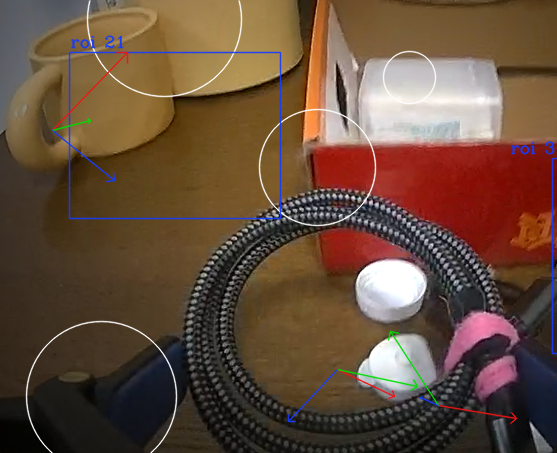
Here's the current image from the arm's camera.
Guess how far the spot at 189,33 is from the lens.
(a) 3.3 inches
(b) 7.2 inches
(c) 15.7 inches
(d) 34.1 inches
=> (c)
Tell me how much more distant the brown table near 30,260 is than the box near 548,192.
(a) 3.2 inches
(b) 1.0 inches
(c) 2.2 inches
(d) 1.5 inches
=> (a)
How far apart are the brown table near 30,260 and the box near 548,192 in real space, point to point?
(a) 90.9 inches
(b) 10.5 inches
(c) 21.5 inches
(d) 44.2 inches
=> (b)
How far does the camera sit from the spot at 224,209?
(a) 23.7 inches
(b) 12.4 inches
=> (b)
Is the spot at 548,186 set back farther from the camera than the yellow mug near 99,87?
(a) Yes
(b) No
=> (b)
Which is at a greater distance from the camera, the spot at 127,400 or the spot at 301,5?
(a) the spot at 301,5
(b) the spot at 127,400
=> (a)
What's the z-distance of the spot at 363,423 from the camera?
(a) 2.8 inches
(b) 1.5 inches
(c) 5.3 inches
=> (c)
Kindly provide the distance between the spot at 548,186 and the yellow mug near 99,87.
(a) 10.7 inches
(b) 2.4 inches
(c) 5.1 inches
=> (a)
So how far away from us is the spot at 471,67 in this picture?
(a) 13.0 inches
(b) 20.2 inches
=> (a)
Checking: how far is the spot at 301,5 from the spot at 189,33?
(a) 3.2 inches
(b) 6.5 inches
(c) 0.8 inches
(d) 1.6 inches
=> (b)
